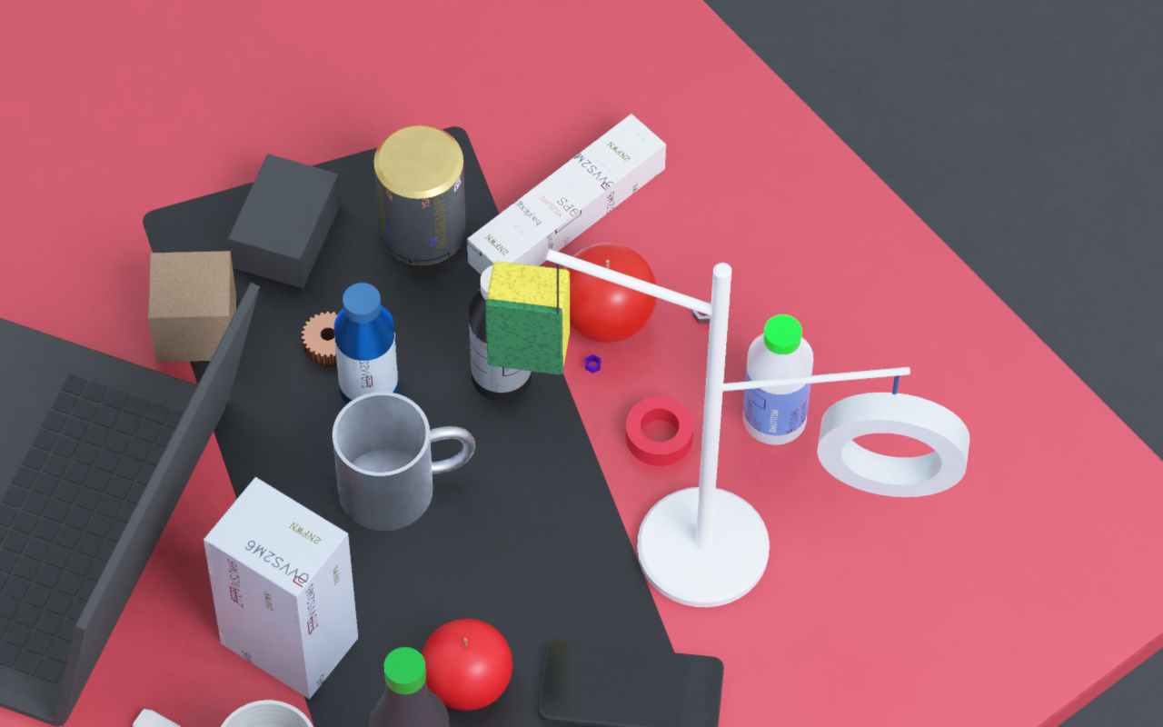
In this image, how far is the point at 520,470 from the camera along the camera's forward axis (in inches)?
121.96

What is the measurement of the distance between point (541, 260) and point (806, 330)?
23.2cm

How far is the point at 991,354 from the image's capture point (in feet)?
10.36

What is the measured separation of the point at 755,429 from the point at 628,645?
0.721 feet

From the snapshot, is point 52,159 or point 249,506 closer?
point 249,506

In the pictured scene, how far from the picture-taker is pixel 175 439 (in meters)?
2.88

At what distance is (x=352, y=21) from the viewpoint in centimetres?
333.4

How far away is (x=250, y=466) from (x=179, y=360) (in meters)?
0.12

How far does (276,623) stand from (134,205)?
19.29 inches

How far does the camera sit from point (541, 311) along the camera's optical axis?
278.0 cm

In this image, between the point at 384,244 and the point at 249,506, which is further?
the point at 384,244

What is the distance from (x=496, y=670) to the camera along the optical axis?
2.94 m

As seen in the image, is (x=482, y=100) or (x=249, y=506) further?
(x=482, y=100)

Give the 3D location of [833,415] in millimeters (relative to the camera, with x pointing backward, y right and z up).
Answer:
(-2830, 189, -39)

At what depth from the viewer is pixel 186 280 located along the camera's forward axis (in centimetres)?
310.8

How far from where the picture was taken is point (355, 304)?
301.6 cm

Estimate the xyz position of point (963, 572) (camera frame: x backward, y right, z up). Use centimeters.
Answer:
(-305.1, 30.9, -16.9)

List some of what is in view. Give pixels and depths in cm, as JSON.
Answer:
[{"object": "mug", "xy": [389, 460], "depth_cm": 309.7}]
